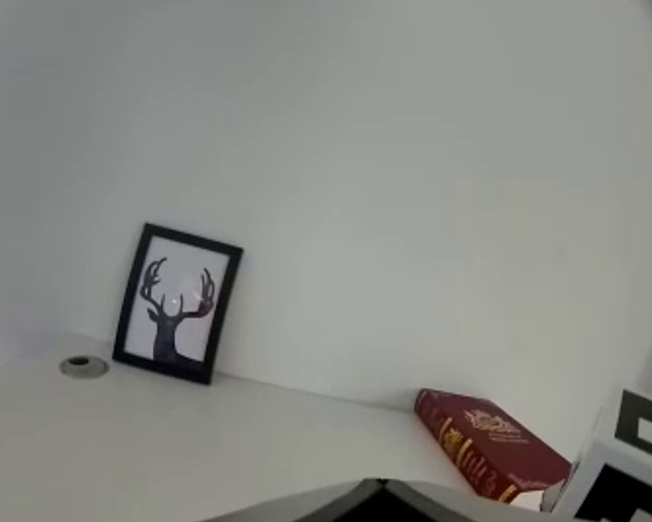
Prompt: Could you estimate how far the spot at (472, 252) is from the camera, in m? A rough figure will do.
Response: 0.49

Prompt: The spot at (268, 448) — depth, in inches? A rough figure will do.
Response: 12

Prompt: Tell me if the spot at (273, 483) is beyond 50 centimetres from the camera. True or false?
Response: False.

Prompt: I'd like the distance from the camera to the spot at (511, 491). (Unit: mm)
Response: 221

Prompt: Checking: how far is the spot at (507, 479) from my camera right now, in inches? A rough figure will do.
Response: 9

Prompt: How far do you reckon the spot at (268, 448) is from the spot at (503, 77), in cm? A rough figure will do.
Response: 72

